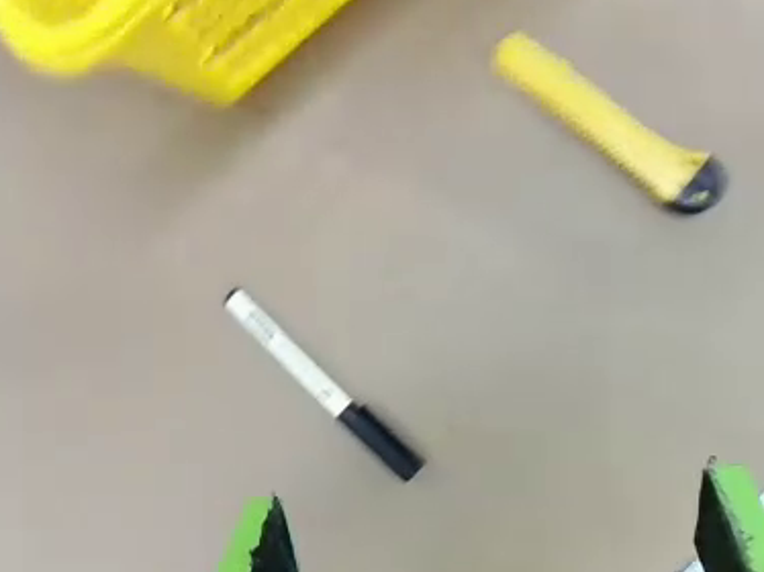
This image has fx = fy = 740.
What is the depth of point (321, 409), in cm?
39.0
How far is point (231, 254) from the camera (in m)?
0.394
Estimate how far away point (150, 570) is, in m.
0.386
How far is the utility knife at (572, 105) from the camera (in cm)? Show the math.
Actual size ≈ 14.8 cm
Opposite edges: (494, 53), (717, 201)
Apparent size = √((717 - 494)² + (201 - 53)²) = 268 px
Depth = focal length · actual size / apparent size = 740 · 14.8 / 268 = 40.9 cm
